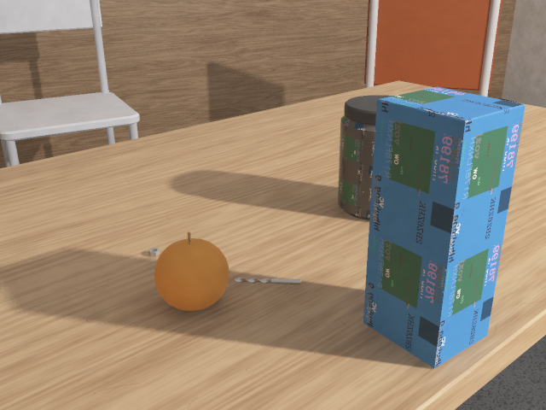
hey which is further back, the spot at pixel (467,241) or the spot at pixel (235,216) The spot at pixel (235,216).
Judge whether the box at (438,217) lies more than 17 cm away from the camera. Yes.
Find the real distance, not the image one, between the spot at pixel (502,237) and the box at (438,217). A rough figure will do. Around 7 cm.
Work out how far the spot at pixel (403,242) is from the camera's viewpoint. A rough figure will do. Around 42 cm.
Camera distance of the spot at pixel (490,287)? A rough figure will do. Around 44 cm.
How far away from the viewer does the spot at pixel (197,274) sit? A rough figure will do. Around 46 cm.
What's the camera depth reading for the spot at pixel (509,190)? A rough figure will do. Around 41 cm.
If I drew a straight line from the spot at pixel (509,190) to the spot at pixel (490,287), how long would it be? A rough figure will do. Around 8 cm.
